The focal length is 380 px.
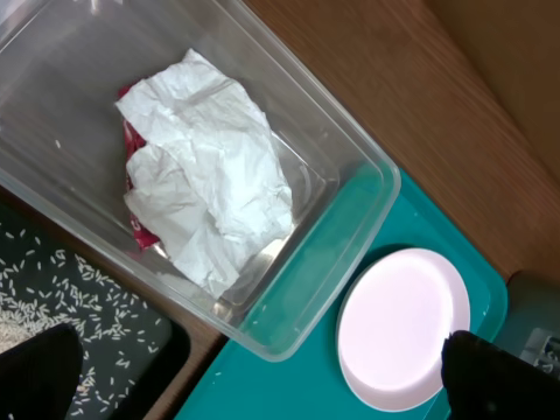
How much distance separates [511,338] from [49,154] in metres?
0.556

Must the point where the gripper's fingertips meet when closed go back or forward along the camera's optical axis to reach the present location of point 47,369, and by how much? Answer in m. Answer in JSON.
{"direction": "back", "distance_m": 0.017}

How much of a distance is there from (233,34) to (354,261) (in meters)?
0.201

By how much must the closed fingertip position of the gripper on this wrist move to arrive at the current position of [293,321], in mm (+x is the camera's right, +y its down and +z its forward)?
(16, 57, 215)

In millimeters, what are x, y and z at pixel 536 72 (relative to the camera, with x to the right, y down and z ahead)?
(295, -158, 446)

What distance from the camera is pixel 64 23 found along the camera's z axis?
0.979 ft

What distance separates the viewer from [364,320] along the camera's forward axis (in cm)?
42.7

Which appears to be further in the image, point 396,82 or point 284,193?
point 396,82

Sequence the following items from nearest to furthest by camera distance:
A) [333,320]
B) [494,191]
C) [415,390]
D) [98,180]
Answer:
[98,180] < [333,320] < [415,390] < [494,191]

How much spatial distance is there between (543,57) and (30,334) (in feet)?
1.897

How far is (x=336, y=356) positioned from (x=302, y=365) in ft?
0.136

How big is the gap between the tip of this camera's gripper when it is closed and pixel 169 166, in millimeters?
218

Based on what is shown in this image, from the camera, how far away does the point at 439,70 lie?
18.22 inches

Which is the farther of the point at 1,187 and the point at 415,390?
the point at 415,390

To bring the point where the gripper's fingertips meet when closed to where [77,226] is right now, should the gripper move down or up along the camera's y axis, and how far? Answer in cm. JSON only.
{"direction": "up", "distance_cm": 2.3}

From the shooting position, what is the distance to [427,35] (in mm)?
453

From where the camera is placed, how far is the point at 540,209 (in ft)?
1.800

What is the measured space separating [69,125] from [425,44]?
395 mm

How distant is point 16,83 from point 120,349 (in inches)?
9.32

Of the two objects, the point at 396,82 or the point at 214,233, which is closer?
the point at 214,233

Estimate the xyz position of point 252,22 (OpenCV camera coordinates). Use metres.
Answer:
(-0.019, -0.131, 0.263)

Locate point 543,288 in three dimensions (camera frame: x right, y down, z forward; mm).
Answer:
(339, 102, 498)

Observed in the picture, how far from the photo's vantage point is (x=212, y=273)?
0.334 metres

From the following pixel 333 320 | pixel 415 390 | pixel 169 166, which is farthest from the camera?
pixel 415 390

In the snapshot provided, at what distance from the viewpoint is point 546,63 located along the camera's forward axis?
431mm

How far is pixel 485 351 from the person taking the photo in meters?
0.081

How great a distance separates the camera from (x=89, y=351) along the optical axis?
31.8 centimetres
